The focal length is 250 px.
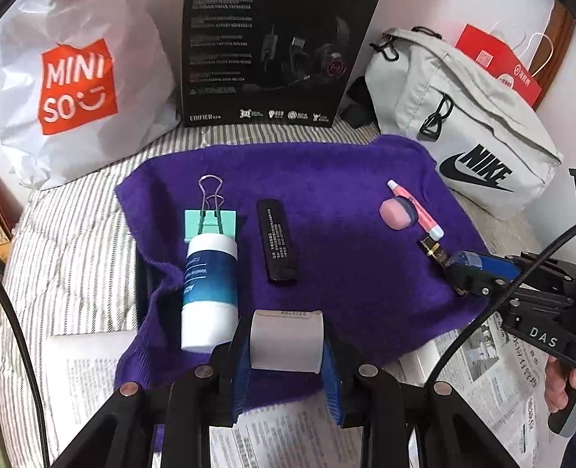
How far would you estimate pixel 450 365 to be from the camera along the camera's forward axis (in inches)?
6.81

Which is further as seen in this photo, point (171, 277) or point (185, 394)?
point (171, 277)

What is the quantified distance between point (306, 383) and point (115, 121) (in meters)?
0.28

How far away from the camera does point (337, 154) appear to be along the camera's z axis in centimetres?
25.8

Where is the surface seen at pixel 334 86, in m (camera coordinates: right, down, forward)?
(0.061, -0.196, 0.287)

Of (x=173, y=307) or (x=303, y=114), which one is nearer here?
(x=173, y=307)

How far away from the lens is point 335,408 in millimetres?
68

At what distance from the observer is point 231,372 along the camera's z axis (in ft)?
0.24

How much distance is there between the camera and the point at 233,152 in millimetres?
222

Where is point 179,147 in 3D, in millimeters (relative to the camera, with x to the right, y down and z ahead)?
(-128, -106, 268)

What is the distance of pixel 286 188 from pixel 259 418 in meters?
0.20

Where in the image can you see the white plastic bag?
(71,85)

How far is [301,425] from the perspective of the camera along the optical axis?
5.26 inches

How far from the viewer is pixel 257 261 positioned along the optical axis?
195mm

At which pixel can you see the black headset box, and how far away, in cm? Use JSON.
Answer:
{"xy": [272, 48], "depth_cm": 22.8}

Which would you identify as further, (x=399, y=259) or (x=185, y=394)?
(x=399, y=259)

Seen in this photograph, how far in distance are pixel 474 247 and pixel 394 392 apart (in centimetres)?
24.6

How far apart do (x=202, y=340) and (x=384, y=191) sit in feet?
0.81

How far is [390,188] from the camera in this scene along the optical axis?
278mm

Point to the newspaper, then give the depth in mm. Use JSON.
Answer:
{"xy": [288, 445], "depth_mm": 123}
